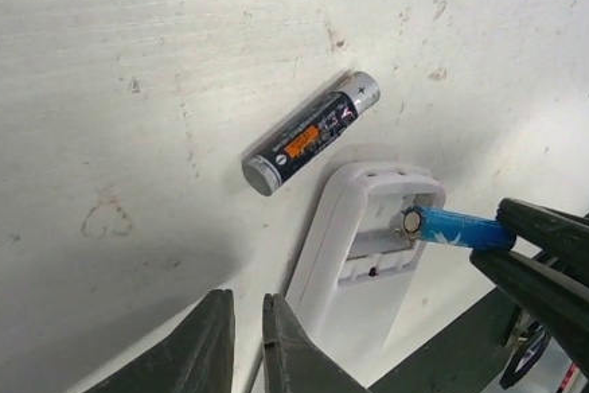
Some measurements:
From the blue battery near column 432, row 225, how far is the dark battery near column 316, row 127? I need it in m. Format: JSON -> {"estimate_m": 0.06}
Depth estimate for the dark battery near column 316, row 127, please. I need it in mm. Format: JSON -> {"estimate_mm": 144}
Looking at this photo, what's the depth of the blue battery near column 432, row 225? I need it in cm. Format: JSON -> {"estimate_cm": 18}
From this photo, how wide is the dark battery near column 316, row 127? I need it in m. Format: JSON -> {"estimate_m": 0.01}
